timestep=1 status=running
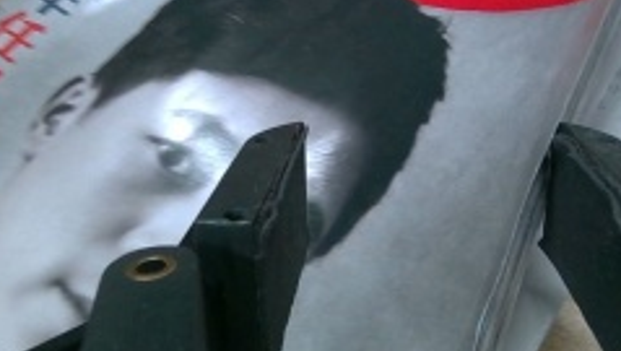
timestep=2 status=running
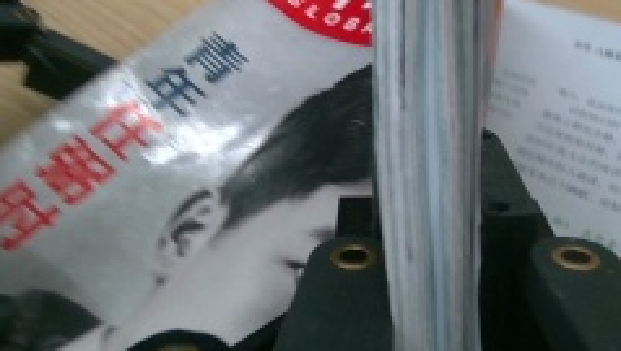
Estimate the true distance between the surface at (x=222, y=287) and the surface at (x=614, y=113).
Around 12.4 cm, point to point.
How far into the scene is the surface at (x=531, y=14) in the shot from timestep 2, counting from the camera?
Estimated at 19.4 cm.
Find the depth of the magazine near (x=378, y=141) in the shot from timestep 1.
Somewhere near 14.2 cm.
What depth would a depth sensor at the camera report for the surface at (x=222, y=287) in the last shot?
14.5 cm, roughly.
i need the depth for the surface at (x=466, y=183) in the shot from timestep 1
Close to 12.4 cm.
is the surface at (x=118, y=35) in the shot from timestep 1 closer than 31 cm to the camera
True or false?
True
